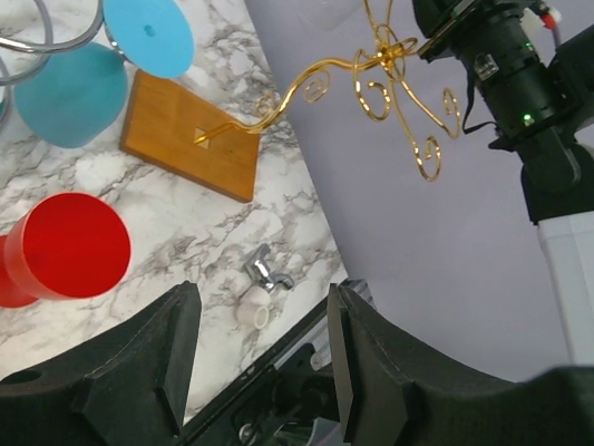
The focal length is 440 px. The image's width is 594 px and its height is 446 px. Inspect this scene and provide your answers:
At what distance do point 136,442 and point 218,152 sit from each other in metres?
0.583

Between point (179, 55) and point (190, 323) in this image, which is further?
point (179, 55)

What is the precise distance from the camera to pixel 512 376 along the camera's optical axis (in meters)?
0.767

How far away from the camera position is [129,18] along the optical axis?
312 millimetres

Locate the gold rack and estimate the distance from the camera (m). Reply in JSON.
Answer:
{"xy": [390, 57], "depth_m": 0.426}

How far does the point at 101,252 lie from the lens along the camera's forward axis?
0.364 m

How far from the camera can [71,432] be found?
0.060m

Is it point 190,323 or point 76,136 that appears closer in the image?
point 190,323

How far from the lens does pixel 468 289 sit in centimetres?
76.3

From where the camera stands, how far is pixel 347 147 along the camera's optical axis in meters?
0.800

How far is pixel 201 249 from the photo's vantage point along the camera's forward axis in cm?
61.3

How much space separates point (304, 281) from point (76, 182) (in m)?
0.410

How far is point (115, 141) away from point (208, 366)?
32.1 centimetres

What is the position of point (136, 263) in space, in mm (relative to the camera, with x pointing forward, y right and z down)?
(536, -200, 51)

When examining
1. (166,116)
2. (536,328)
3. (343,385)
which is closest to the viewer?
(343,385)

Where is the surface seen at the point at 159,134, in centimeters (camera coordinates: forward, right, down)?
(57.1, -18.0, -11.6)

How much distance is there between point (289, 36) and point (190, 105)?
0.266 meters

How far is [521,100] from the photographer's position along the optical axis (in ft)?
1.274
